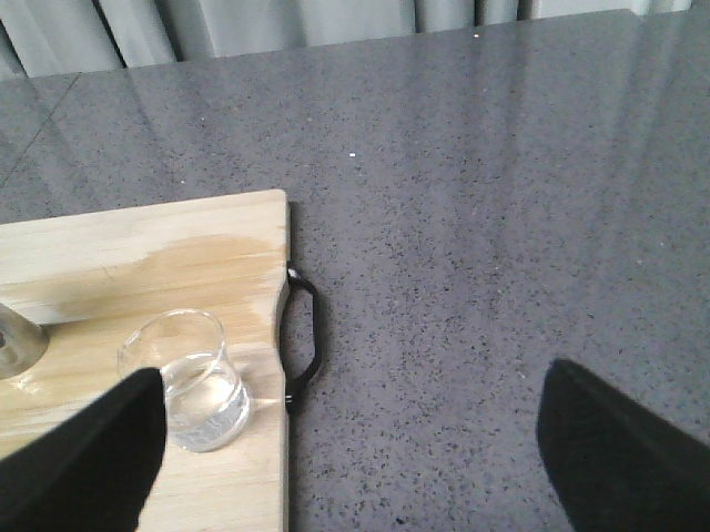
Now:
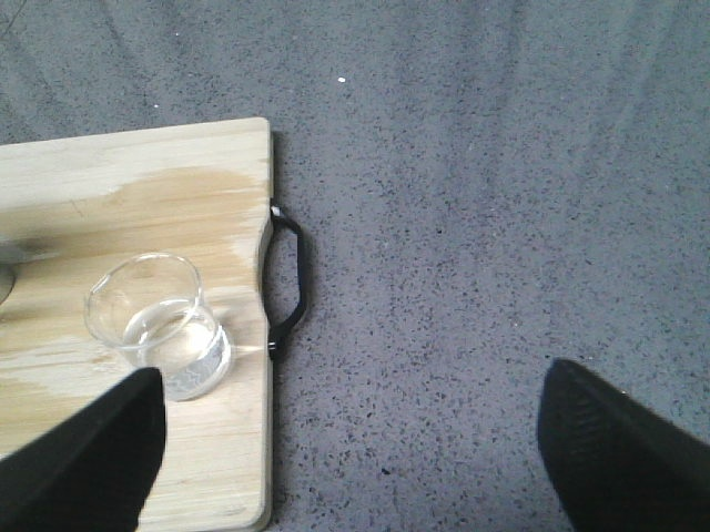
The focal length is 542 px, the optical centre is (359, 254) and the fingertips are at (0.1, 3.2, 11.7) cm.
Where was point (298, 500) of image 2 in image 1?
out of view
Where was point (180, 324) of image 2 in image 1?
[203, 377]
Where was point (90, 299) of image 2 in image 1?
[122, 352]
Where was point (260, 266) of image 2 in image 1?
[277, 324]
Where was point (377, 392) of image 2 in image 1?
[390, 444]
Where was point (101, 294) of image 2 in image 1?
[132, 348]
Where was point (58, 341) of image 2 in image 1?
[87, 397]
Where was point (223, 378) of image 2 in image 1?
[243, 430]
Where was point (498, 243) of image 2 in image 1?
[503, 299]
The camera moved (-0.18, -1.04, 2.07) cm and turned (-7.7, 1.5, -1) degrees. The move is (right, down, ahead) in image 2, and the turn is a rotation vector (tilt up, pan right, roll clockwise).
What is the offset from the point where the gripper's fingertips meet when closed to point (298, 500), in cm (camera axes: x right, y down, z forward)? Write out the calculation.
Match in image 1: out of view, so can't triangulate
Depth ≈ 25.0 cm
Right of the camera = (x − centre x) × depth ÷ focal length = (298 − 359) × 25.0 ÷ 542 = -2.8 cm
Down from the camera = (y − centre y) × depth ÷ focal length = (500 − 254) × 25.0 ÷ 542 = 11.3 cm
Offset = (right, down, depth) − fingertips = (-2.8, 11.3, 25.0) − (0.1, 3.2, 11.7) = (-2.9, 8.1, 13.3) cm
Between the fingers? no
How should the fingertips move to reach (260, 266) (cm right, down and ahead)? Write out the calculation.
Match in image 1: (277, 324)
Lens distortion: small
With the camera's turn undone = (277, 324) rotated by (7.7, -1.5, 1) degrees = (263, 249)
Parallax in y = 249 − 266 = -17 px
Pixels from centre = 249 − 254 = -5 px
Depth = (focal length × move down − pixels from centre × move ahead) ÷ parallax = (542 × (-1.04) − (-5) × 2.07) ÷ (-17) = (-563.68 − (-10.35)) ÷ (-17) = -553.33 ÷ (-17) = 32.5 cm
Right of the camera = (x − centre x) × depth ÷ focal length = (260 − 359) × 32.5 ÷ 542 = -5.9 cm
Down from the camera = (y − centre y) × depth ÷ focal length = (266 − 254) × 32.5 ÷ 542 = 0.7 cm
Offset = (right, down, depth) − fingertips = (-5.9, 0.7, 32.5) − (0.1, 3.2, 11.7) = (-6.0, -2.5, 20.8) cm
Between the fingers? no
